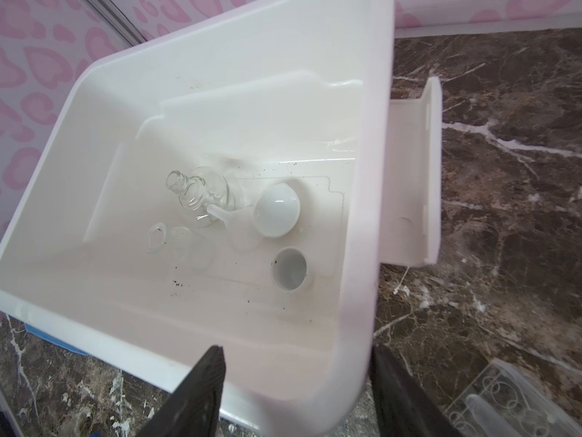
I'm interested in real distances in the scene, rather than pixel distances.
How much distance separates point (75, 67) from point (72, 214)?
50.9 cm

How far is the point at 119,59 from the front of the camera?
9.69 inches

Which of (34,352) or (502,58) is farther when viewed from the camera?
(34,352)

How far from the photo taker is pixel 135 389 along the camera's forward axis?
1.087ft

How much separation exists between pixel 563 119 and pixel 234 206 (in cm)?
36.8

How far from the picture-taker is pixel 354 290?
0.09 metres

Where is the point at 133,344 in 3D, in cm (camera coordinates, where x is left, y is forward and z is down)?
(8.4, 13.1, 6.3)

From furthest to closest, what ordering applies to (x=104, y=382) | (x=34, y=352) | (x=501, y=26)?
(x=34, y=352) → (x=104, y=382) → (x=501, y=26)

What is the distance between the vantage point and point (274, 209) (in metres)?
0.32

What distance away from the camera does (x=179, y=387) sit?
6.9cm

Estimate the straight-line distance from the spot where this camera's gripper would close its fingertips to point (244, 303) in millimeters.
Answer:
222

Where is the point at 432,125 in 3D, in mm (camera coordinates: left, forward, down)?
(-69, 119, -43)

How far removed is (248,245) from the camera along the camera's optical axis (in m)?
0.33

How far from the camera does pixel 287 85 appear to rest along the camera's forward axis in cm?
22.9

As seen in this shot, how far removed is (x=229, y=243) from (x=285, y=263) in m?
0.09

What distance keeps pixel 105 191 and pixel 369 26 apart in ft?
1.02

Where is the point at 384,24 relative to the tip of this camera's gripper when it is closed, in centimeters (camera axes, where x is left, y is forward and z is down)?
(-4.6, 2.7, -14.1)

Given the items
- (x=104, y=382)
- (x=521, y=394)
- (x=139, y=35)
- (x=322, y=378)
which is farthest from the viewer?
(x=139, y=35)

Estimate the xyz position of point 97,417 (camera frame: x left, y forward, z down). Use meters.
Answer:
(0.270, 0.342, 0.260)

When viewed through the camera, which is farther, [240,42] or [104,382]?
[104,382]

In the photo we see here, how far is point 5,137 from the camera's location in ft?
1.66

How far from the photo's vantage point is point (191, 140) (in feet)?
1.13

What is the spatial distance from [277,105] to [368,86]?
0.523 ft

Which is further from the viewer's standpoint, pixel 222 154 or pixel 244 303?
pixel 222 154

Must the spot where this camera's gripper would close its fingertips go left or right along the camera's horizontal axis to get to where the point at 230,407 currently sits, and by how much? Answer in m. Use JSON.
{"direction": "left", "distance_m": 0.025}

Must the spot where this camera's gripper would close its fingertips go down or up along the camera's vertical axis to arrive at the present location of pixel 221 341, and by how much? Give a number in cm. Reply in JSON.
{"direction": "down", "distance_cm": 4.6}

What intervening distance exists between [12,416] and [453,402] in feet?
2.16
